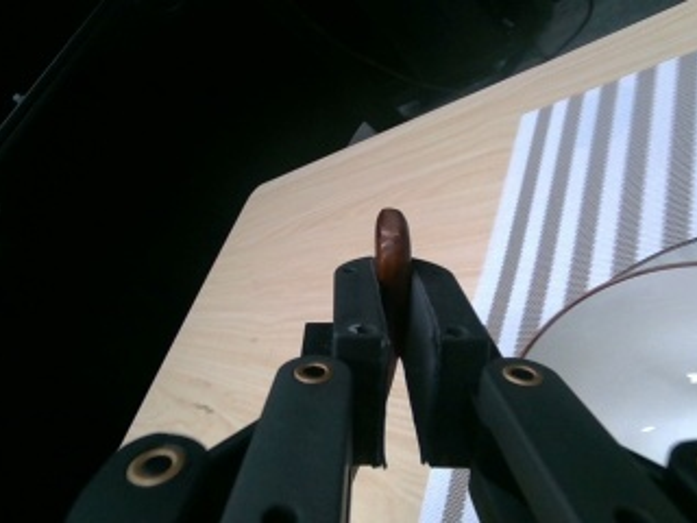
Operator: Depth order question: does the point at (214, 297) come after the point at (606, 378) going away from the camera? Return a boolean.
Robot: true
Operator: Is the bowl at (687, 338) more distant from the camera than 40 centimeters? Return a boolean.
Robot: false
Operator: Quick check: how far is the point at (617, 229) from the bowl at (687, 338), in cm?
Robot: 11.1 centimeters
